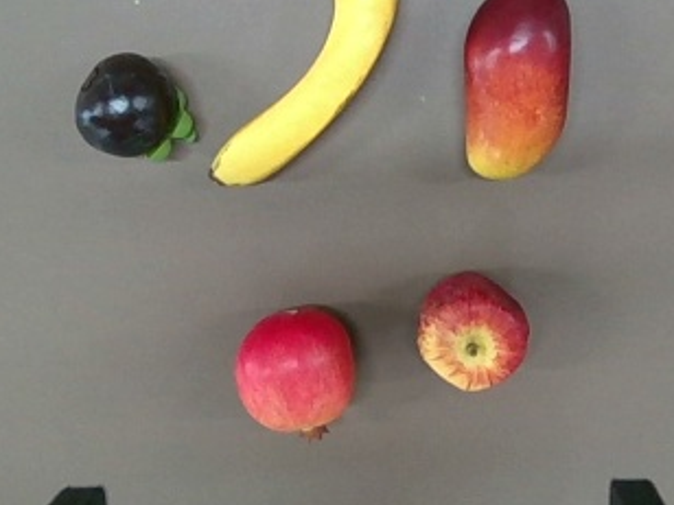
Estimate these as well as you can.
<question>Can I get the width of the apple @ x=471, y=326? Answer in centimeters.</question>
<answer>My estimate is 7.1 cm.</answer>
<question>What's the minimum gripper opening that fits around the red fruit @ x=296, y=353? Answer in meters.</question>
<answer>Somewhere near 0.074 m.</answer>
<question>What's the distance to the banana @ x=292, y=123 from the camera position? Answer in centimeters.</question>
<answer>The banana @ x=292, y=123 sits about 51.1 cm away.</answer>
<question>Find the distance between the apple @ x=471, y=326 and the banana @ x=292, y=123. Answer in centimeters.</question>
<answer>It's about 16.4 cm.</answer>
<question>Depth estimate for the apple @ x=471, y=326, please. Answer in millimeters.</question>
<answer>Close to 516 mm.</answer>
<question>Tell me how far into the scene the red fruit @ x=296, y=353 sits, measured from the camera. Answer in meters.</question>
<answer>Estimated at 0.525 m.</answer>
